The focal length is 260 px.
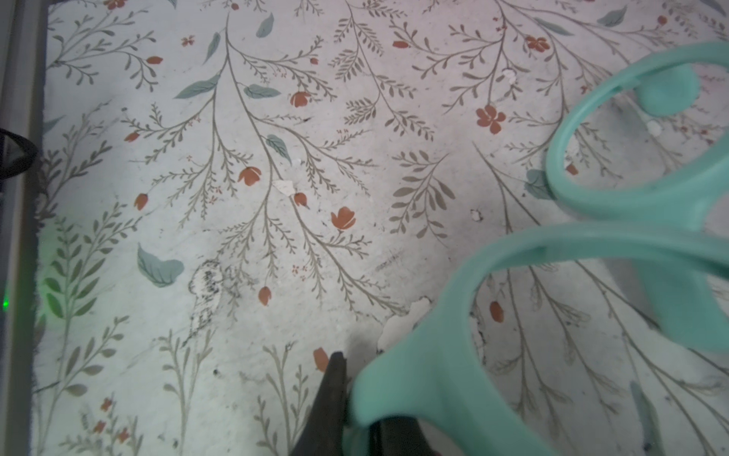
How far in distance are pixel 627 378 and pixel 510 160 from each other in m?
0.102

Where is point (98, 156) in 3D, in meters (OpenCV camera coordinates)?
(-0.151, -0.036, 0.146)

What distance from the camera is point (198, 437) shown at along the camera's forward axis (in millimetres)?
97

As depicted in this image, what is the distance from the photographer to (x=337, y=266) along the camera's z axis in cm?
12.1

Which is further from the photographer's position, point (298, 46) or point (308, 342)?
point (298, 46)

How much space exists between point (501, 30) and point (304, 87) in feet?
0.476

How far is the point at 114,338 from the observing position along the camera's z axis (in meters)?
0.110

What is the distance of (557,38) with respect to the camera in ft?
0.581

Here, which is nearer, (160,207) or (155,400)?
(155,400)

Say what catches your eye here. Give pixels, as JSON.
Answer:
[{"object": "mint-green double handle", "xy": [434, 347]}]

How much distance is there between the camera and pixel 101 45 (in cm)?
18.2

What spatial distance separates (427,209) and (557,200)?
68 millimetres

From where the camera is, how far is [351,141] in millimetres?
147

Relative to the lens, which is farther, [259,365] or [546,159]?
[546,159]

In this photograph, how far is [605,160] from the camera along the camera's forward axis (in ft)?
0.458

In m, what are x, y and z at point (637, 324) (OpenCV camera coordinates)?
(0.119, 0.041, 0.109)

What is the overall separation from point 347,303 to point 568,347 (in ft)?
0.311

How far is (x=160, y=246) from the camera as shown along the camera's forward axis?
126mm
